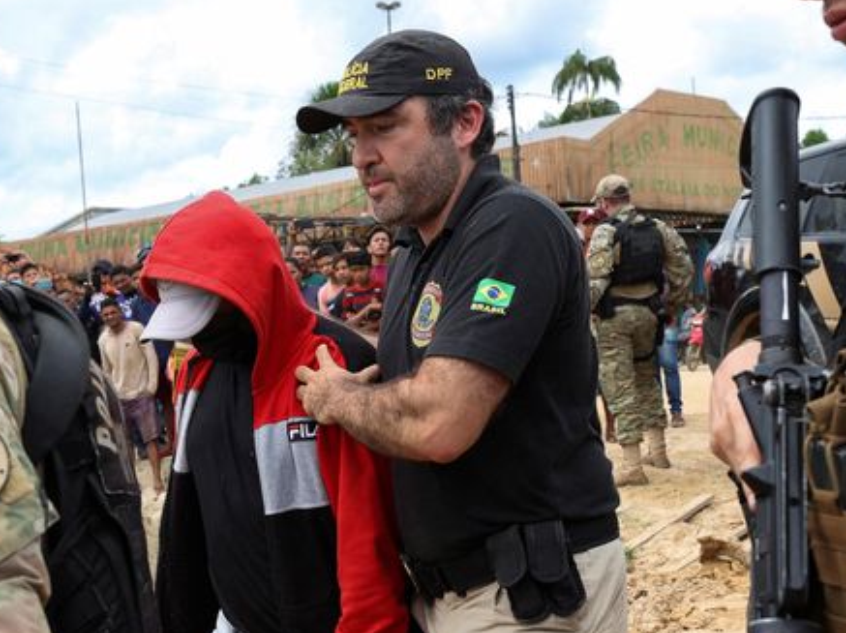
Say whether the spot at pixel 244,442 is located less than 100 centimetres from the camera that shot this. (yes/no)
no

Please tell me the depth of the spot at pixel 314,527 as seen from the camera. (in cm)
188.5 centimetres

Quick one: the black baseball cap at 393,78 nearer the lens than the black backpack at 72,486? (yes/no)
no

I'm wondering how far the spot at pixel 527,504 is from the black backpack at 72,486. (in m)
0.622 metres

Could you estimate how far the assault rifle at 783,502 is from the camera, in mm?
1213 millimetres

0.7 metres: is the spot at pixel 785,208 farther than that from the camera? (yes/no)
yes

